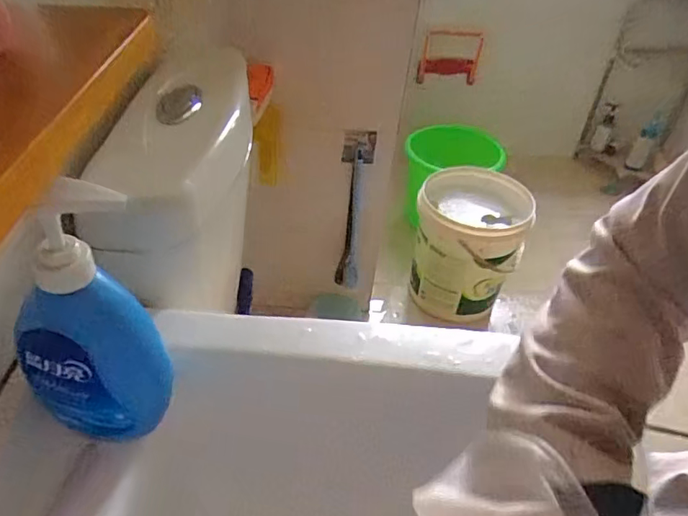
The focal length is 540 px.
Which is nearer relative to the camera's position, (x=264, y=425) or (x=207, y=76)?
(x=264, y=425)

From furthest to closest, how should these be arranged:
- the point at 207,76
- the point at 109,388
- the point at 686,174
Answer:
the point at 207,76, the point at 109,388, the point at 686,174

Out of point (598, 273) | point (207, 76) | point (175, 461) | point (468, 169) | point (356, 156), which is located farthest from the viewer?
point (468, 169)

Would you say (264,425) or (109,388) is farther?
(264,425)

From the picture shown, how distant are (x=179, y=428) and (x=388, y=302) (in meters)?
1.34

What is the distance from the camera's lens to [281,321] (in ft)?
1.63

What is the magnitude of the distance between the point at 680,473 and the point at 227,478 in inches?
13.80

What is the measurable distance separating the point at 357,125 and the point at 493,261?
1163 mm

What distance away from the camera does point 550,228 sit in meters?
1.83

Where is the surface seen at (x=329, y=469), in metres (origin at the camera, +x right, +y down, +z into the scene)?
(-0.013, 0.191, 0.489)

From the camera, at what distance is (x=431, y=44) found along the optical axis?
209.7 centimetres

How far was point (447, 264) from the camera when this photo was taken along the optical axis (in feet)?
5.10

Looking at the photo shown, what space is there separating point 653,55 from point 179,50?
208.6 centimetres

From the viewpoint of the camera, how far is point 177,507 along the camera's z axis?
465mm

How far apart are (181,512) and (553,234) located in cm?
163.2

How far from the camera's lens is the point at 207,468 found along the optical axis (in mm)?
473

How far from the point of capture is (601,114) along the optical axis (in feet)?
7.80

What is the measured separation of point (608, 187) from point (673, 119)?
1.190 feet

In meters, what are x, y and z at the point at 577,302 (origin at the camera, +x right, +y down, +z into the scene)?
(0.141, 0.027, 0.337)

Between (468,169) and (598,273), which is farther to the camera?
(468,169)

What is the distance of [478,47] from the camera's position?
224.5cm

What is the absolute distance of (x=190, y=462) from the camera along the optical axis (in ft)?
1.54

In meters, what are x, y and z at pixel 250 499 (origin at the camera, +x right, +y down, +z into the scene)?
(-0.085, 0.217, 0.482)
